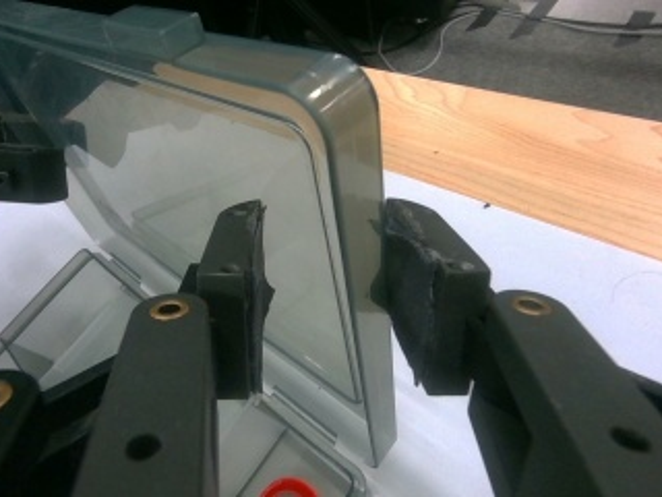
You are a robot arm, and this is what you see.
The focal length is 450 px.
Query: Camera-to-spot at pixel (518,40) range? Answer in a sentence.
Result: The depth is 53.1 inches.
Query: If I'm looking through this camera, how far away is the spot at pixel (449,48)? Tell me briefly.
Result: 55.6 inches or so.
Query: Report the depth value at the spot at pixel (617,59). Tell me briefly.
Result: About 47.8 inches.
Query: distance camera the spot at pixel (243,340)
Answer in a sentence.
Result: The spot at pixel (243,340) sits about 3.0 inches away.
Query: From the viewpoint of this shot, is the spot at pixel (383,241) under 2 inches away?
Result: no
Query: Give me the range from the camera to the spot at pixel (524,305). Tell me briefly.
Result: Approximately 3.1 inches.
